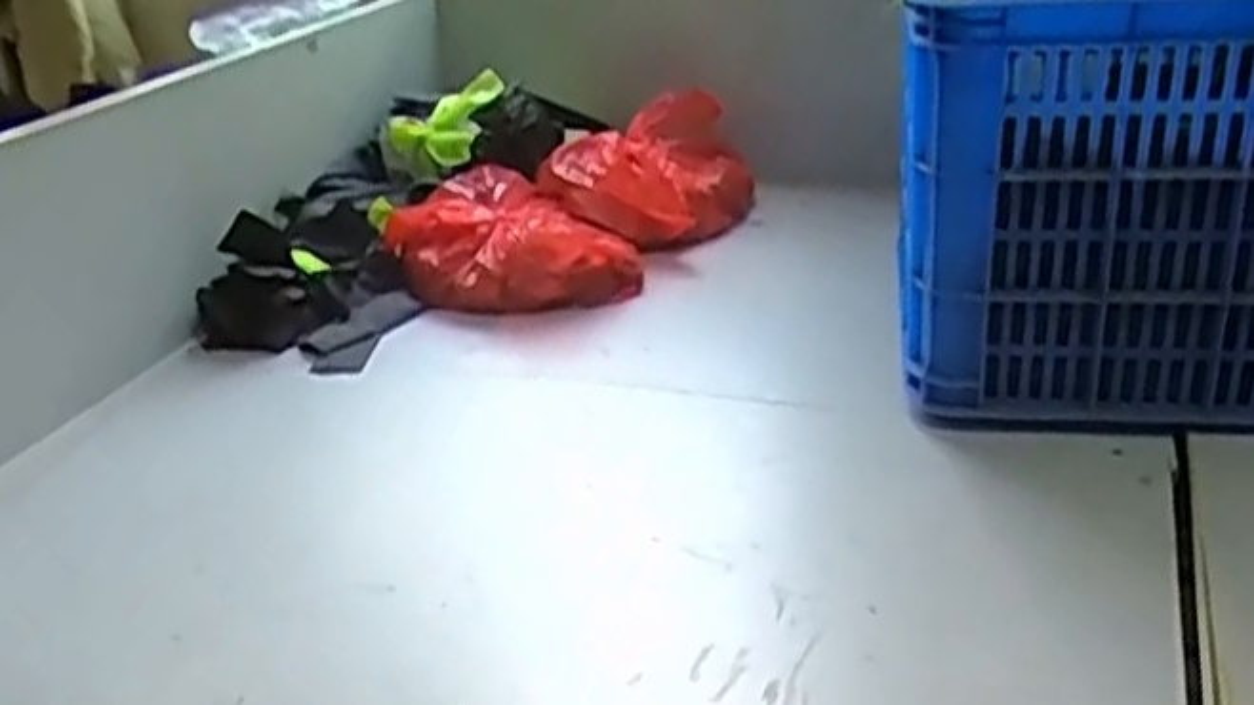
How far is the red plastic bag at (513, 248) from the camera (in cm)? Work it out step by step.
Endpoints: (384, 244), (635, 246)
Actual size ~ 25.5 cm
Size in the image = sqrt((635 - 384)**2 + (246 - 244)**2) = 251 px
Focal length ~ 1230 px
Distance from the camera = focal length * actual size / size in the image = 1230 * 25.5 / 251 = 125.0 cm
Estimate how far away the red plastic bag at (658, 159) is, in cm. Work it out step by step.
Endpoints: (541, 189), (718, 101)
Actual size ~ 21.9 cm
Size in the image = sqrt((718 - 541)**2 + (189 - 101)**2) = 198 px
Distance from the camera = focal length * actual size / size in the image = 1230 * 21.9 / 198 = 136.0 cm
